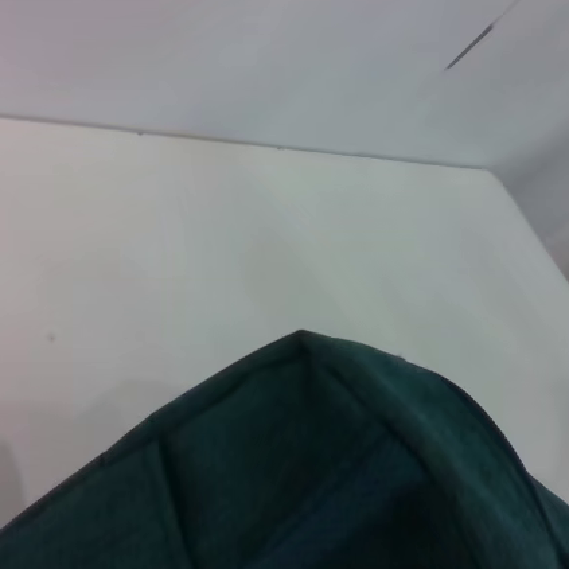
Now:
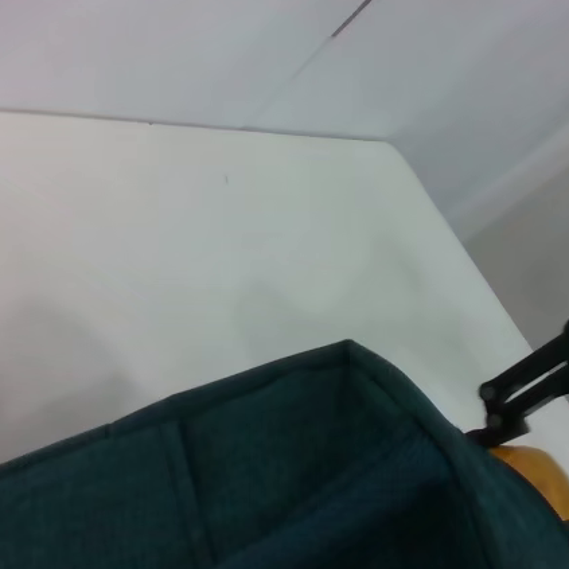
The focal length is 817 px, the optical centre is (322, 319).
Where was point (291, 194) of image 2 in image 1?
[402, 214]
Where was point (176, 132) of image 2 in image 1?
[301, 154]
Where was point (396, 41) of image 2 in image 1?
[507, 70]
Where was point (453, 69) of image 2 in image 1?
[558, 99]
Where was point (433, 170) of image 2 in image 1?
[528, 199]
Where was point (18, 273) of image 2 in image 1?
[174, 273]
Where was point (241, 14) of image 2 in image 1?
[372, 43]
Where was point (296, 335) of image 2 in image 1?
[410, 345]
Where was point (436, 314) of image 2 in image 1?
[538, 335]
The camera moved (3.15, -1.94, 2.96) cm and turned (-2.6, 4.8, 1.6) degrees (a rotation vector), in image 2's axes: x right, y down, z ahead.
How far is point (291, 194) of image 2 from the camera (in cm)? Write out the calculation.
Match in image 1: (402, 214)
Lens distortion: small
Corrected for the turn = (402, 214) rotated by (2.6, -4.8, -1.6) degrees = (330, 175)
Disparity in x = 330 − 291 = 39 px
Pixels from centre = 330 − 322 = 8 px
Depth = (focal length × move right − pixels from centre × move ahead) ÷ disparity = (817 × 3.15 − 8 × 2.96) ÷ 39 = (2573.55 − 23.68) ÷ 39 = 2549.87 ÷ 39 = 65.4 cm
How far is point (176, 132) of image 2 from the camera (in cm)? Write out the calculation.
Match in image 1: (301, 154)
Lens distortion: small
Corrected for the turn = (301, 154) rotated by (2.6, -4.8, -1.6) degrees = (226, 116)
Disparity in x = 226 − 176 = 50 px
Pixels from centre = 226 − 322 = -96 px
Depth = (focal length × move right − pixels from centre × move ahead) ÷ disparity = (817 × 3.15 − (-96) × 2.96) ÷ 50 = (2573.55 − (-284.16)) ÷ 50 = 2857.71 ÷ 50 = 57.2 cm
